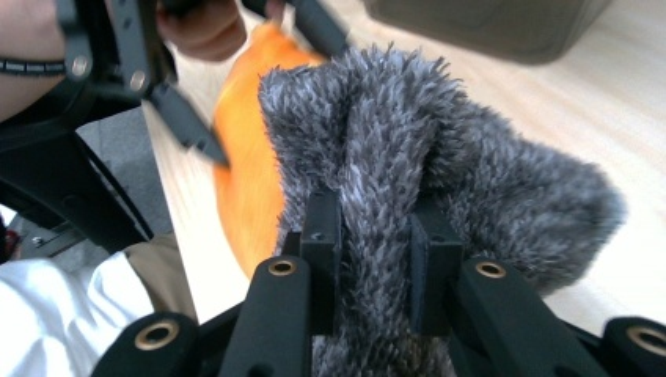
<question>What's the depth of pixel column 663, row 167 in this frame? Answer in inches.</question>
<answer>It's about 7.8 inches away.</answer>
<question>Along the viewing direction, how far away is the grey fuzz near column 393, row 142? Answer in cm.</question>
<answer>I'd say 7.6 centimeters.</answer>
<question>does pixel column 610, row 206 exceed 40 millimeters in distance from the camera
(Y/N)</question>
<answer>Y.</answer>
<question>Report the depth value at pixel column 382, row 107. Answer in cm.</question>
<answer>I'd say 7.7 centimeters.</answer>
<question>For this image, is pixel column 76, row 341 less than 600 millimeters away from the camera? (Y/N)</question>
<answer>Y.</answer>
